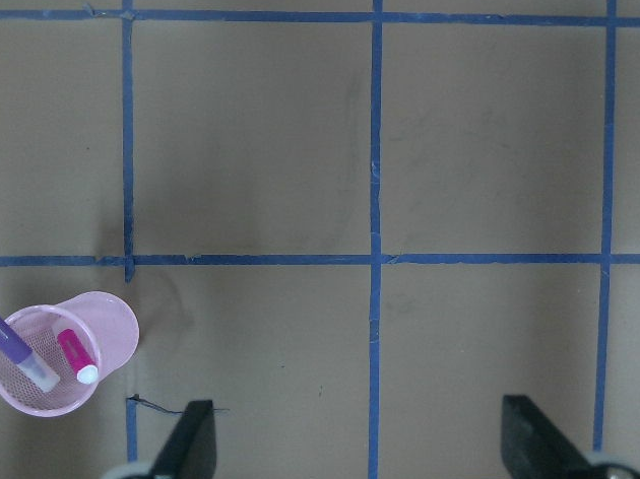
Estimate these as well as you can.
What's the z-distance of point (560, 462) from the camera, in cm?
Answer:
approximately 10.9cm
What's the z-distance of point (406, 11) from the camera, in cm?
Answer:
approximately 46.5cm
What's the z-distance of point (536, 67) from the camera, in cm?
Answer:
approximately 47.3cm
